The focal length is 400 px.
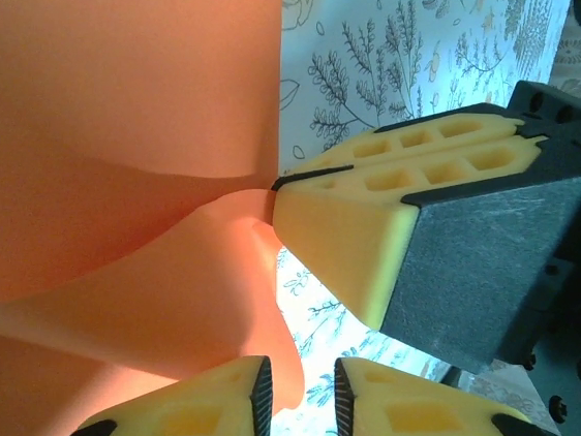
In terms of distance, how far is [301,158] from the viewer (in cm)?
12.9

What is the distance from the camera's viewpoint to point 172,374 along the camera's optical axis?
0.100 m

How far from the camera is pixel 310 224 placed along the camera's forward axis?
0.100 meters

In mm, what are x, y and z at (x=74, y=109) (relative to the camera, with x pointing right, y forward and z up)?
(-38, 71, 19)

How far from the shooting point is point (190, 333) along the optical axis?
0.327 feet

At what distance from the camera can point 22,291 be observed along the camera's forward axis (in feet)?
0.234

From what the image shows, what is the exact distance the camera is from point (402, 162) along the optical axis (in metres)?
0.099

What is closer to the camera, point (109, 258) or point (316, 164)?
point (109, 258)

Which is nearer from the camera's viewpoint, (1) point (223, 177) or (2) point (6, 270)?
(2) point (6, 270)

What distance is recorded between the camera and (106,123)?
7.6cm

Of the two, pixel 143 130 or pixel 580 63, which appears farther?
pixel 580 63

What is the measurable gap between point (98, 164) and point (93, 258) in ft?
0.062

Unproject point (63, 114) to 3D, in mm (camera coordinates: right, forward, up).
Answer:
(-39, 70, 18)

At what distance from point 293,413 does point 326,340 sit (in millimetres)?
34

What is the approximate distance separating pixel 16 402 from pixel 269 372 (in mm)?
49

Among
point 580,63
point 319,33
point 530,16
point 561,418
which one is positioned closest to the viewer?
point 561,418

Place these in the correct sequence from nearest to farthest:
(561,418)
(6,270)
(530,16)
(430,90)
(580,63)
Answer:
(6,270) → (561,418) → (430,90) → (530,16) → (580,63)

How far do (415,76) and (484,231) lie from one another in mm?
123

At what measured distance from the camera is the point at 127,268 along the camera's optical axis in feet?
0.276

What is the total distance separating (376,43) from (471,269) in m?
0.098

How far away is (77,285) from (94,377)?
0.080 feet

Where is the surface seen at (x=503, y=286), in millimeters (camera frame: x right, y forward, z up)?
(48, 89, -15)

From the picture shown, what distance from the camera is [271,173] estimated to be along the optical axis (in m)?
0.118
